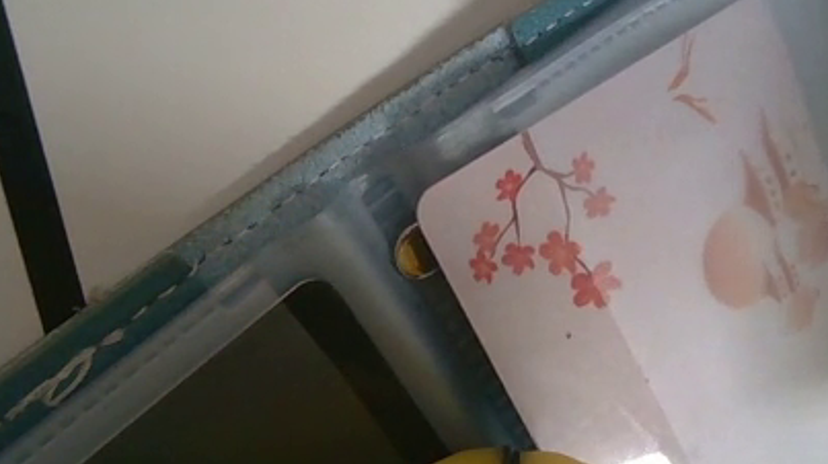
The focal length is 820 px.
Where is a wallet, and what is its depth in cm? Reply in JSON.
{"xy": [294, 348], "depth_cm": 8.1}
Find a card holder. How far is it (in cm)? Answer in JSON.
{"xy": [331, 218], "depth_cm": 8.3}
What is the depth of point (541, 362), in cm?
9.0
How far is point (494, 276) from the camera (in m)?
0.09
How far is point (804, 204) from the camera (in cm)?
10.8
